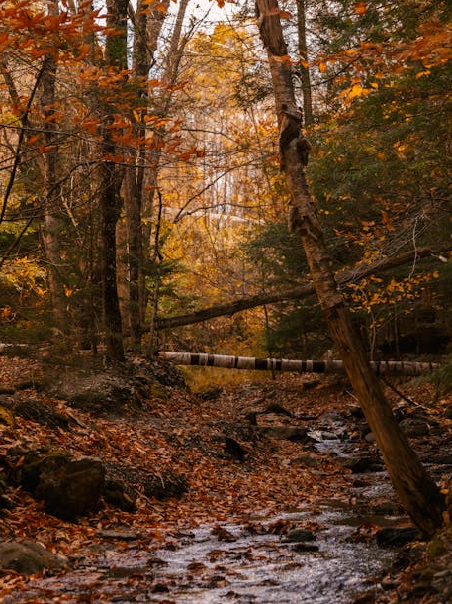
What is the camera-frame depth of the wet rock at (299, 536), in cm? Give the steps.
Opposite edges: (283, 536), (317, 536)
Physical span across the view ≈ 36.1 cm
Apparent span = 317 - 283 = 34 px
Focal length ≈ 820 px
Distance from the camera = focal length × physical span / apparent span = 820 × 36.1 / 34 = 870.6 cm
